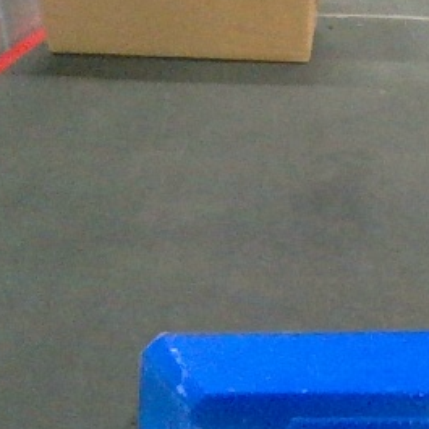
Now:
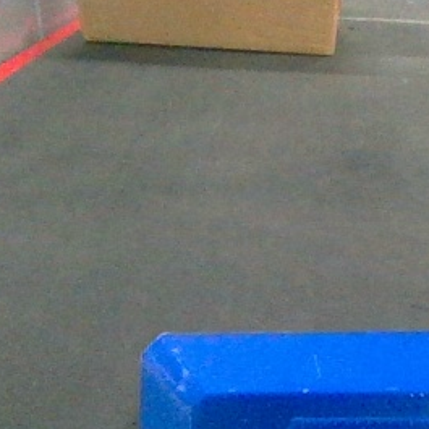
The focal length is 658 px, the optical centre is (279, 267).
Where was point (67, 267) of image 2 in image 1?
[10, 339]
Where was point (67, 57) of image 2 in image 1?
[30, 73]
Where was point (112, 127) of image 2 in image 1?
[72, 157]
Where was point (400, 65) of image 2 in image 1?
[380, 71]
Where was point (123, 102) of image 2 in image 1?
[87, 126]
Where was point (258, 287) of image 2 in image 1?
hidden
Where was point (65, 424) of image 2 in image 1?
out of view
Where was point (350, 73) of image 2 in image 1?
[327, 83]
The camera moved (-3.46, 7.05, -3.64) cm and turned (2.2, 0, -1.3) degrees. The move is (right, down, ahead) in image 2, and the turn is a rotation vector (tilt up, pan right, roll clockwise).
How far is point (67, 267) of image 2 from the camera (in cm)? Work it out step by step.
In image 1: (10, 339)
Lens distortion: small
Corrected for the turn = (10, 339) rotated by (-2.2, 0, 1.3) degrees = (7, 359)
Shift in y = 359 - 267 = 92 px
Pixels from centre = 359 - 267 = 92 px
Depth = (focal length * move down - pixels from centre * move ahead) / shift = (658 * 7.05 - 92 * (-3.64)) / 92 = (4638.9 - (-334.88)) / 92 = 4973.78 / 92 = 54.1 cm
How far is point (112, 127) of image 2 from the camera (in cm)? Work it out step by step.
In image 1: (72, 157)
Lens distortion: small
Corrected for the turn = (72, 157) rotated by (-2.2, 0, 1.3) degrees = (75, 178)
Shift in y = 178 - 127 = 51 px
Pixels from centre = 178 - 267 = -89 px
Depth = (focal length * move down - pixels from centre * move ahead) / shift = (658 * 7.05 - (-89) * (-3.64)) / 51 = (4638.9 - 323.96) / 51 = 4314.94 / 51 = 84.6 cm
